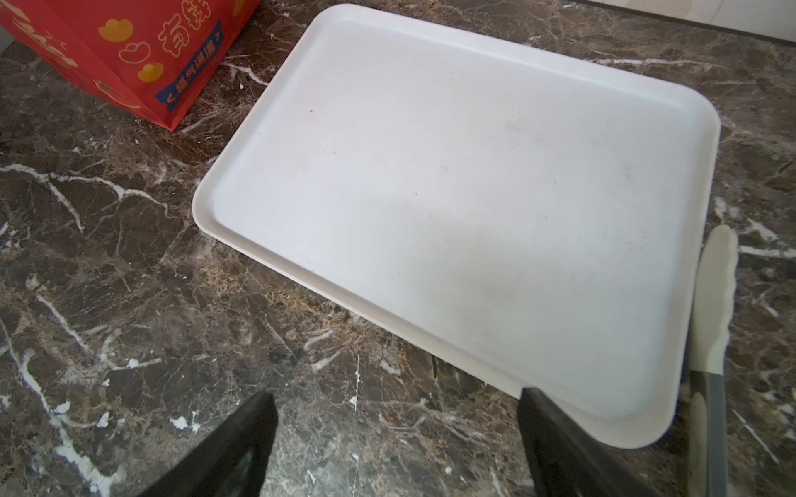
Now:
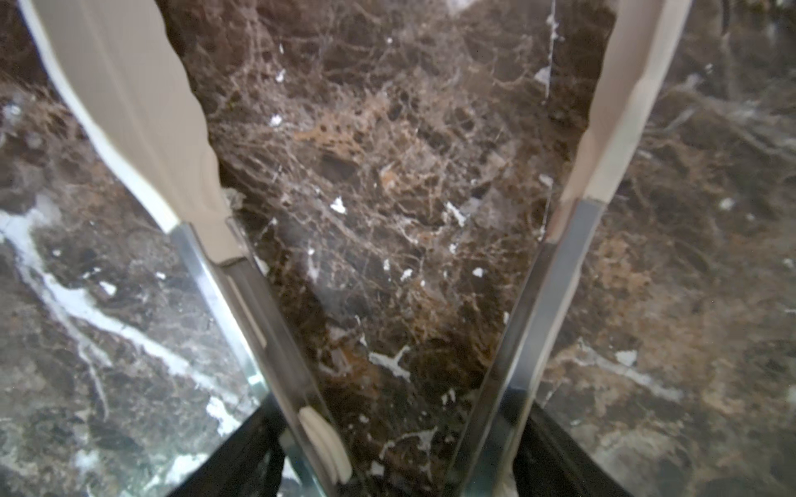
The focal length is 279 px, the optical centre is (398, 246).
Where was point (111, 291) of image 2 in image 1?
out of view
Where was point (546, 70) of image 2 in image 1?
[355, 397]
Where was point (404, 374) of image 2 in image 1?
out of view
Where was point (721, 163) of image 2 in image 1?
[442, 446]
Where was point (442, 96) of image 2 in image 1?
[308, 411]
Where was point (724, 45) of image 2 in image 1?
[435, 383]
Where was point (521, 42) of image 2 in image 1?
[343, 384]
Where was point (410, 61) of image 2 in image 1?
[294, 394]
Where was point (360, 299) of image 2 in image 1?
out of view
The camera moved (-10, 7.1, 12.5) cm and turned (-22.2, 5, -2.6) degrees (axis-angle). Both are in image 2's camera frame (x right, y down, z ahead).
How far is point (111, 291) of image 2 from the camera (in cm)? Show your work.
Match in image 1: out of view, so can't triangulate
Depth ≈ 9.6 cm
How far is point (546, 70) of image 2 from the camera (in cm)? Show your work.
Match in image 1: (355, 397)
Lens distortion: small, but non-square pixels can throw off triangulation
Depth ≈ 9.1 cm
